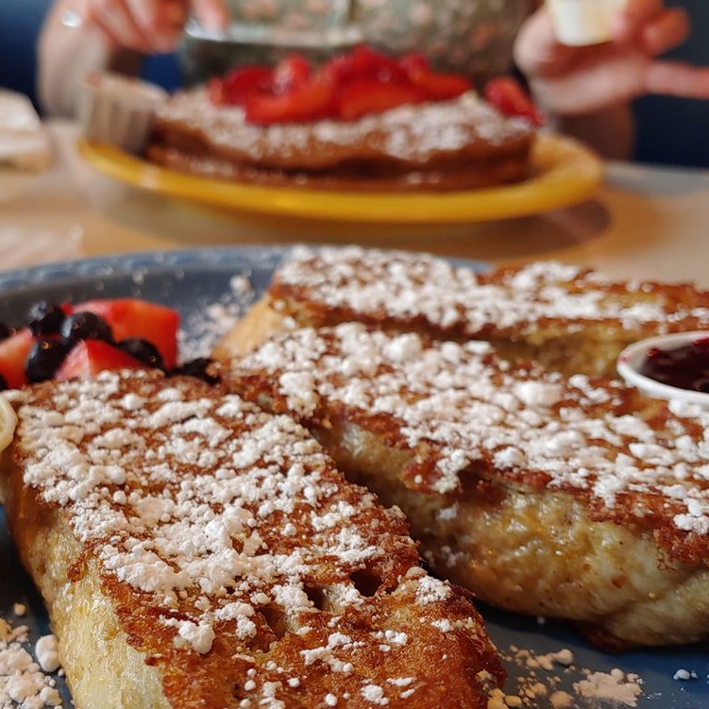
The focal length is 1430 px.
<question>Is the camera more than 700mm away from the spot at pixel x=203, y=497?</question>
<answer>No</answer>
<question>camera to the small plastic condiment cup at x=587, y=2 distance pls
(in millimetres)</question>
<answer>773</answer>
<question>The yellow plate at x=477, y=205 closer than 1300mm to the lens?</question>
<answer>Yes</answer>
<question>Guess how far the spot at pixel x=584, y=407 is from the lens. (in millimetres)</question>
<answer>503</answer>
